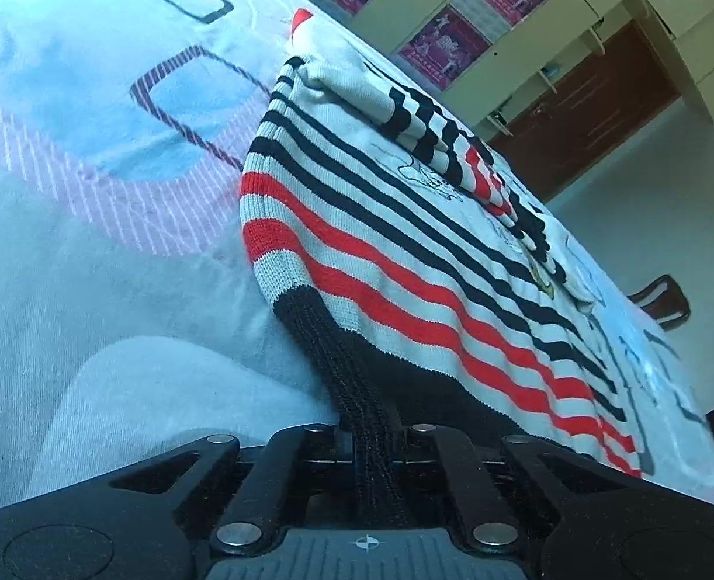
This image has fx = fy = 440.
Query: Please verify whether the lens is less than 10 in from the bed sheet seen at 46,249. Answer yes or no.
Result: Yes
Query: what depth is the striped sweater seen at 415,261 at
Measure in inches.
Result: Approximately 10.1 in.
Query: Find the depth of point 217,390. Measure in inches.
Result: 5.0 in.
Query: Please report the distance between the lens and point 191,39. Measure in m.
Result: 0.249 m from the camera.
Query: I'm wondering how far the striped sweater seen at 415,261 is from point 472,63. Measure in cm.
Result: Approximately 272.0 cm.
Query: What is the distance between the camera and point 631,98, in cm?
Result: Approximately 287.7 cm.
